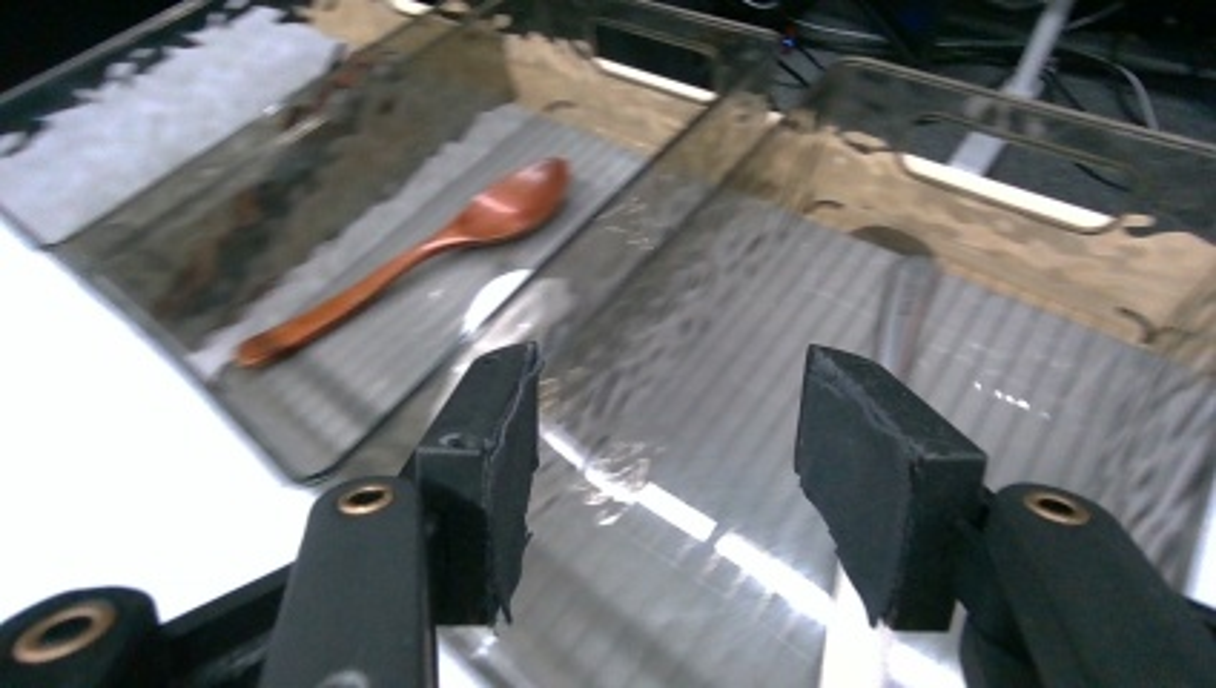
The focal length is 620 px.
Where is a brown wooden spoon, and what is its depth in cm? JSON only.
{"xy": [431, 250], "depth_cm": 31.2}
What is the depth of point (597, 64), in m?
0.351
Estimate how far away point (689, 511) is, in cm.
22.7
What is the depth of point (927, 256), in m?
0.284
